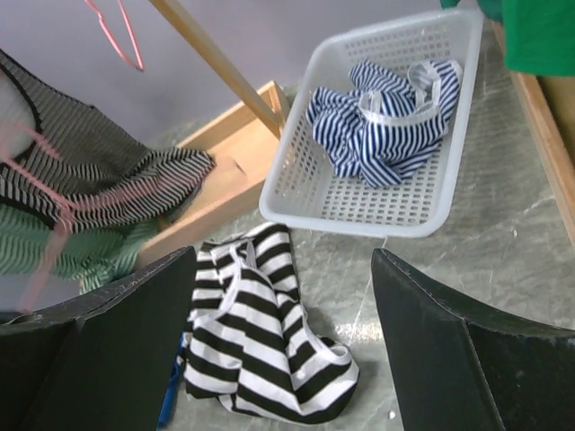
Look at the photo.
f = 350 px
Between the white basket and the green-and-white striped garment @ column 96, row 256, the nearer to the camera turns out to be the white basket.
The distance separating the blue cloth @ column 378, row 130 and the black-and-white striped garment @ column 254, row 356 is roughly 347 mm.
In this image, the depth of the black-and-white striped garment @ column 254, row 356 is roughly 472 mm.
